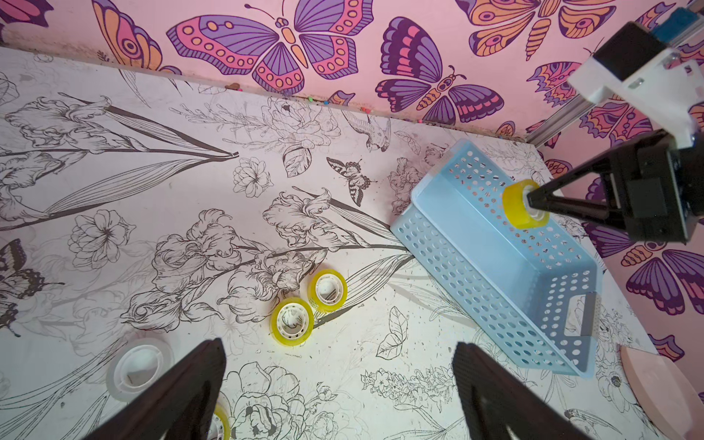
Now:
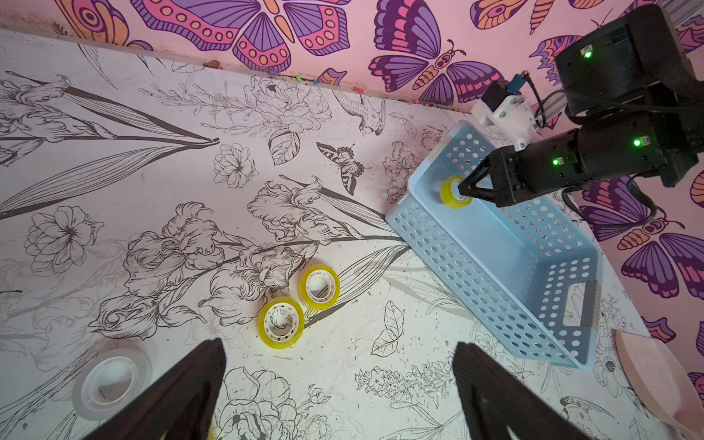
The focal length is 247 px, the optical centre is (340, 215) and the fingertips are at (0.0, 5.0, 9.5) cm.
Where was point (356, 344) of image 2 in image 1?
[362, 346]
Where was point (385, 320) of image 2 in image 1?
[390, 325]
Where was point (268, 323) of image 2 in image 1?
[280, 322]
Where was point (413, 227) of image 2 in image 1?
[416, 237]
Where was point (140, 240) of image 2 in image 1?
[167, 242]
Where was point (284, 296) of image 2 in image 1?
[295, 297]
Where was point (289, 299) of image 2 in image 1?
[300, 299]
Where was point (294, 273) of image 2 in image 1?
[304, 277]
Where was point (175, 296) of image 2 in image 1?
[196, 293]
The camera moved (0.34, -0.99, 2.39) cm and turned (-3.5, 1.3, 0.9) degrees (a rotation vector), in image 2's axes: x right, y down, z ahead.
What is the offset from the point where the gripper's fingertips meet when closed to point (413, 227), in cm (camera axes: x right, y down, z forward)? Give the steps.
In image 1: (416, 237)
Lens distortion: small
Corrected for the turn = (416, 237) rotated by (3.5, -1.3, -0.9) degrees = (410, 221)
Disparity in y = 221 - 227 = -6 px, too small to triangulate
Depth ≈ 33.4 cm
Right of the camera = (x - centre x) × depth / focal length = (413 - 340) × 33.4 / 247 = 9.9 cm
Down from the camera = (y - centre y) × depth / focal length = (227 - 215) × 33.4 / 247 = 1.6 cm
From the fingertips = (right, down, depth) - fingertips = (9.9, 1.6, 33.4) - (0.0, 5.0, 9.5) = (9.9, -3.4, 23.9) cm
If I closed now, would that point be between the fingertips? no
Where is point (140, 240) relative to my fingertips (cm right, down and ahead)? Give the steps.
In image 1: (167, 242)
Lens distortion: small
Corrected for the turn = (167, 242) rotated by (3.5, -1.3, -0.9) degrees = (160, 230)
Disparity in x = 160 - 140 = 20 px
Pixels from centre = 160 - 340 = -180 px
Depth = (focal length × move right - pixels from centre × move ahead) / disparity = (247 × 0.34 - (-180) × 2.39) / 20 = (83.98 - (-430.2)) / 20 = 514.18 / 20 = 25.7 cm
Right of the camera ≈ -20.8 cm
Down from the camera ≈ 2.4 cm
From the fingertips = (right, down, depth) - fingertips = (-20.8, 2.4, 25.7) - (0.0, 5.0, 9.5) = (-20.8, -2.6, 16.2) cm
If I closed now, would that point be between the fingertips? no
